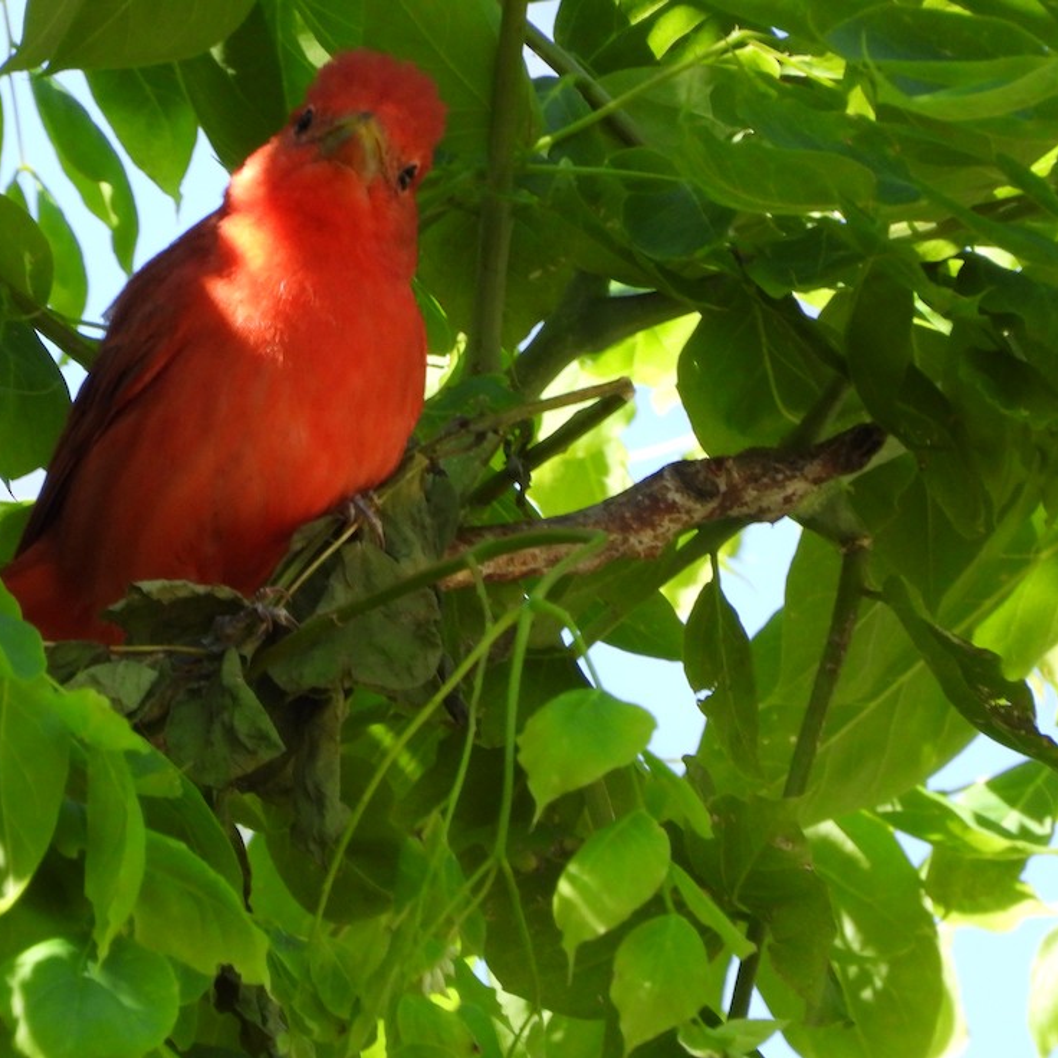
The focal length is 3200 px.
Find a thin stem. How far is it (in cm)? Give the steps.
Location: (419, 581)
Edges: (249, 667), (597, 529)
Size in the image = sqrt((597 - 249)^2 + (667 - 529)^2) = 374 px
Physical size ≈ 8.3 cm
Distance from the camera = focal length * physical size / size in the image = 3200 * 8.3 / 374 = 71.0 cm
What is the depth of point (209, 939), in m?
0.599
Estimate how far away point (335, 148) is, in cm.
103.9
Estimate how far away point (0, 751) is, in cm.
57.8
